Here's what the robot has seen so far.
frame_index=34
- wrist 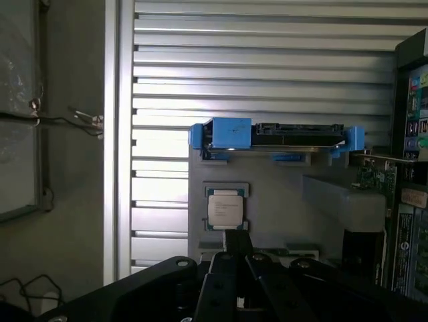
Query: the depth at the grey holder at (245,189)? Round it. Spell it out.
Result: thirty-two centimetres
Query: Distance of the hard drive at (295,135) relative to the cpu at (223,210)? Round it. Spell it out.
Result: sixteen centimetres
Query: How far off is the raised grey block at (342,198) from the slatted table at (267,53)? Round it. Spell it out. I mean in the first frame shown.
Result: twenty-one centimetres
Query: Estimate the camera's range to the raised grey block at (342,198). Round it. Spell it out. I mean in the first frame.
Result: twenty-one centimetres
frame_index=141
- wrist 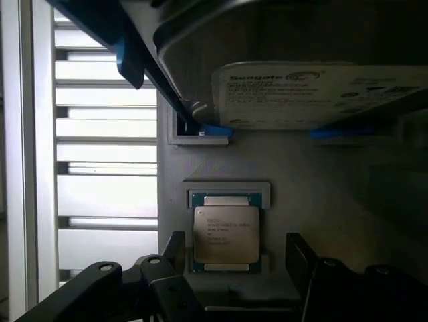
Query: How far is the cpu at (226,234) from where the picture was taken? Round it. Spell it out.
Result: seventeen centimetres
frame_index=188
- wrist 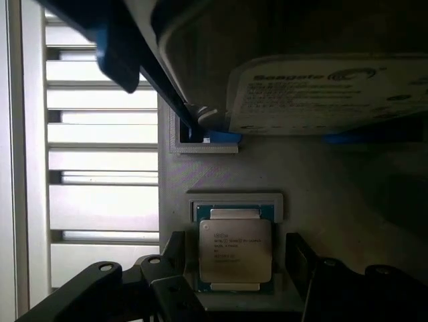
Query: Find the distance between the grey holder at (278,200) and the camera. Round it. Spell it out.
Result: fifteen centimetres
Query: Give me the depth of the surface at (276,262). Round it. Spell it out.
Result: sixteen centimetres
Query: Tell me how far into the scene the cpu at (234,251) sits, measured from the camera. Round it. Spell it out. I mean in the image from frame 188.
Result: fifteen centimetres
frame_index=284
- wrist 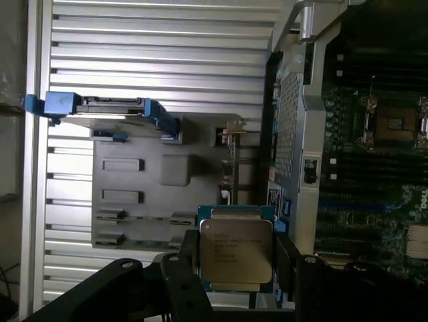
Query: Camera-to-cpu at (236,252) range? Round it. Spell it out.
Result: fourteen centimetres
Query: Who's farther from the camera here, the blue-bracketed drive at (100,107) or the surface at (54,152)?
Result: the surface at (54,152)
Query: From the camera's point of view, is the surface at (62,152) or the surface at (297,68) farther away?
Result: the surface at (62,152)
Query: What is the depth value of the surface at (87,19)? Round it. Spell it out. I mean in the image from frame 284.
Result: thirty-nine centimetres
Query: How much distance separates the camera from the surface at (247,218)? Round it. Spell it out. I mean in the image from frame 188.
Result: fifteen centimetres
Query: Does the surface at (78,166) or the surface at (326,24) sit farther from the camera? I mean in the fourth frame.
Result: the surface at (78,166)
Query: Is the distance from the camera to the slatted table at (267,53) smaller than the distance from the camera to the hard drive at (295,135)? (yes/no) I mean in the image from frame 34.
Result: no
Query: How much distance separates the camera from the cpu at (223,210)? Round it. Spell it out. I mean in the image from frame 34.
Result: thirty-two centimetres
